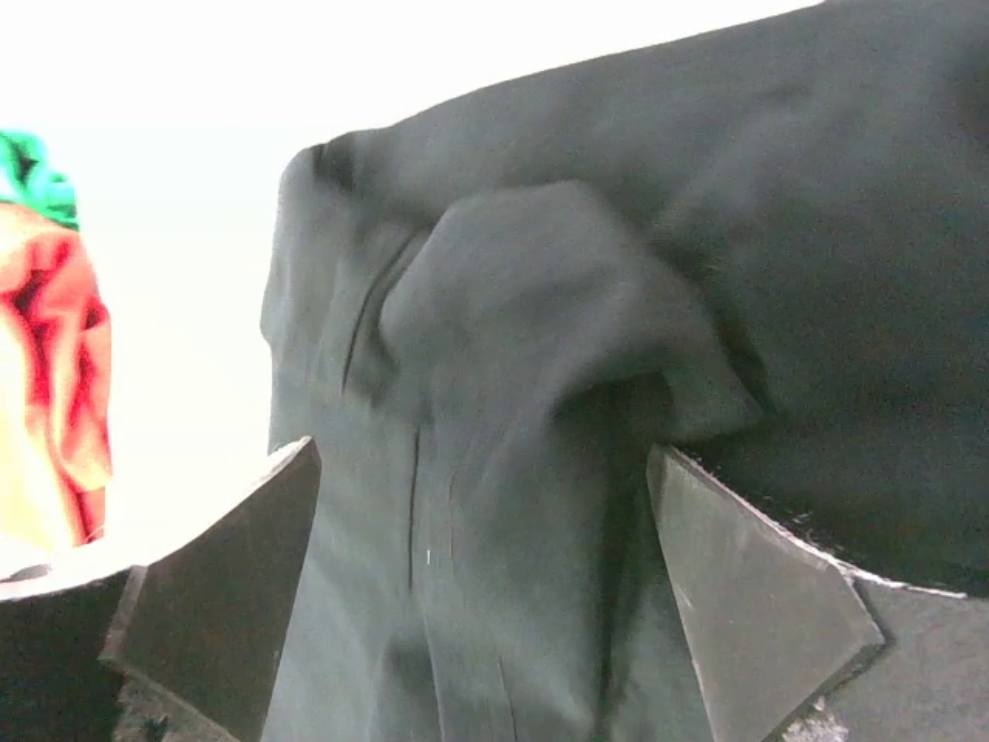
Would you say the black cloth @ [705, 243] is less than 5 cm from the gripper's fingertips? no
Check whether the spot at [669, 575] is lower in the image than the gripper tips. yes
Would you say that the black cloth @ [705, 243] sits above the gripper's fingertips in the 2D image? yes
